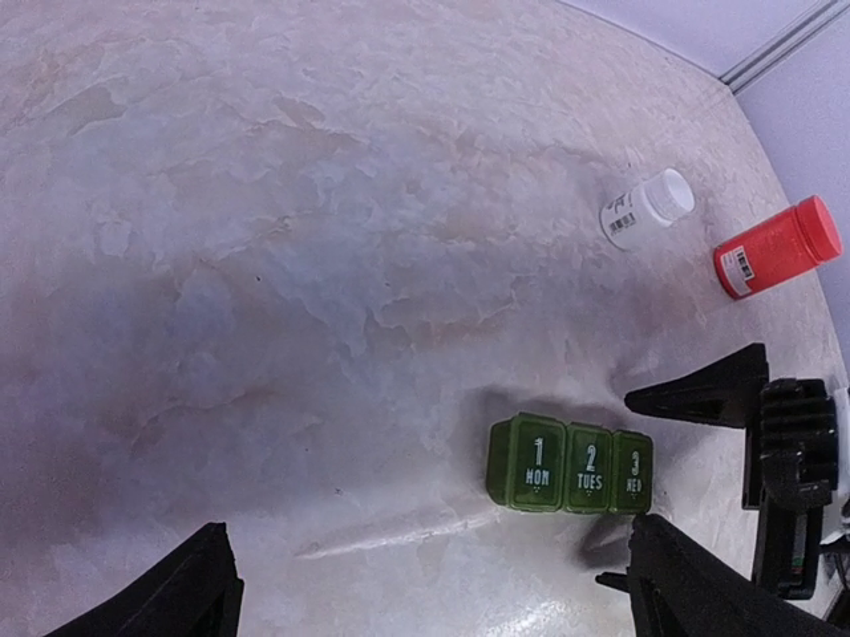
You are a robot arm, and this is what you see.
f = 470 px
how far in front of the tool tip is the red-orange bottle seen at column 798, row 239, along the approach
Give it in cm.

20.6 cm

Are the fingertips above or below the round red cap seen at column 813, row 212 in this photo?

below

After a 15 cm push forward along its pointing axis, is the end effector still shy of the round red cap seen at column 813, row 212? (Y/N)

Y

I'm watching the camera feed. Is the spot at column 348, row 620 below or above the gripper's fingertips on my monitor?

below

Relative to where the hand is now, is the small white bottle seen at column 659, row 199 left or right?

right

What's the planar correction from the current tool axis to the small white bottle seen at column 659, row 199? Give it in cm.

13.7 cm to the right; 4.2 cm up

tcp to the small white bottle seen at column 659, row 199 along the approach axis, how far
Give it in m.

0.191 m

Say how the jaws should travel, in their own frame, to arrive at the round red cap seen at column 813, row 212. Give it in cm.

28.5 cm to the right; 4.4 cm up; 20.2 cm forward

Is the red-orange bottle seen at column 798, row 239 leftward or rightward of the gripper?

right

